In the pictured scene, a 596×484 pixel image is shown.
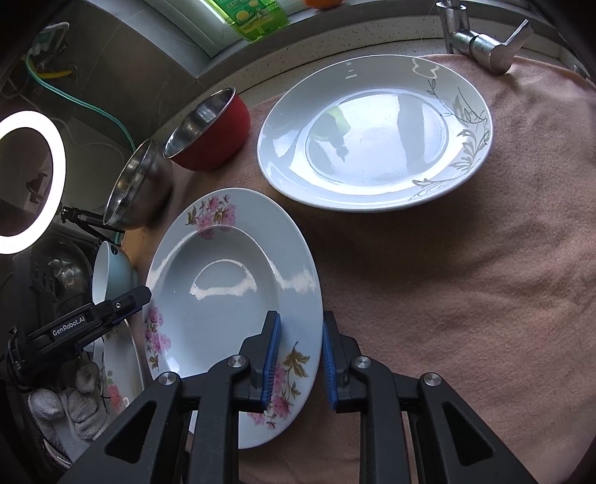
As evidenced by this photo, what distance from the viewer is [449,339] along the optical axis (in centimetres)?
10.1

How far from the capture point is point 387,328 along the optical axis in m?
0.119

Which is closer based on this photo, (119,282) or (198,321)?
(198,321)

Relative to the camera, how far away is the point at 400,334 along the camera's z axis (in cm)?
11.5

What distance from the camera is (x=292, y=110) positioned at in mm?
180

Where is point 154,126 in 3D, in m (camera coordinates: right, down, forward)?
(-0.381, -0.346, 0.440)

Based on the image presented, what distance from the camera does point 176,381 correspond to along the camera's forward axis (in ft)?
0.206

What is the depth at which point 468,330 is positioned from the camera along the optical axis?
0.319 feet

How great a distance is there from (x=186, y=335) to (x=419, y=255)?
19.2 cm

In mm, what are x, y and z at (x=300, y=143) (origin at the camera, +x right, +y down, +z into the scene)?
(1, -96, 176)

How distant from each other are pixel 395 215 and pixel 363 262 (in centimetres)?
3.6

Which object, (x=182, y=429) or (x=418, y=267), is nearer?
(x=182, y=429)

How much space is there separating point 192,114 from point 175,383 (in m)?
0.304

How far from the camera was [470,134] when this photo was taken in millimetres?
105

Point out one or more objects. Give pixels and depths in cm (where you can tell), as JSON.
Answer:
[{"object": "ring light", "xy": [26, 182]}, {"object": "grey-leaf plate", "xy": [372, 134], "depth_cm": 15.5}]

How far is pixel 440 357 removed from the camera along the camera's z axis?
0.100m

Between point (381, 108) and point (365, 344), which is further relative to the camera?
point (381, 108)

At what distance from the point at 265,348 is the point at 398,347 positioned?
7.5cm
